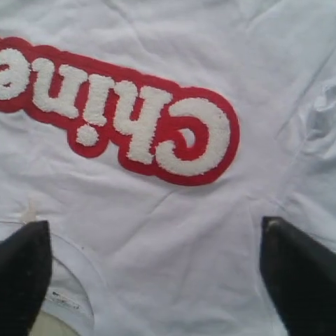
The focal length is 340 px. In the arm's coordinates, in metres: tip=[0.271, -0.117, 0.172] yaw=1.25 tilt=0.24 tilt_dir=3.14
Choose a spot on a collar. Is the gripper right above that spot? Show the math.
Collar: at (79, 273)
Going straight down, the gripper lands at: (168, 161)
Offset right in the picture ≈ -0.082 m
Offset up in the picture ≈ -0.107 m
Picture right, in the arm's axes = (cos(yaw), sin(yaw)) = (cos(1.25), sin(1.25)) = (0.315, 0.949)
Picture up, in the arm's axes = (-sin(yaw), cos(yaw)) = (-0.949, 0.315)
Move = offset right · picture right + offset up · picture up = -0.082 · (0.315, 0.949) + (-0.107) · (-0.949, 0.315) = (0.076, -0.112) m
Target = tip + move = (0.271, -0.117) + (0.076, -0.112) = (0.347, -0.229) m
Length of the move = √(0.076² + (-0.112)²) = 0.135 m
Lined up (within 0.02 m)? 0.135 ≥ 0.02, so no
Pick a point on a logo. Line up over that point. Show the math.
Logo: at (89, 105)
Going straight down, the gripper lands at: (168, 161)
Offset right in the picture ≈ -0.071 m
Offset up in the picture ≈ 0.048 m
Picture right, in the arm's axes = (cos(yaw), sin(yaw)) = (cos(1.25), sin(1.25)) = (0.315, 0.949)
Picture up, in the arm's axes = (-sin(yaw), cos(yaw)) = (-0.949, 0.315)
Move = offset right · picture right + offset up · picture up = -0.071 · (0.315, 0.949) + 0.048 · (-0.949, 0.315) = (-0.068, -0.052) m
Target = tip + move = (0.271, -0.117) + (-0.068, -0.052) = (0.203, -0.169) m
Length of the move = √((-0.068)² + (-0.052)²) = 0.086 m
Lined up before moving (within 0.02 m)? 0.086 ≥ 0.02, so no
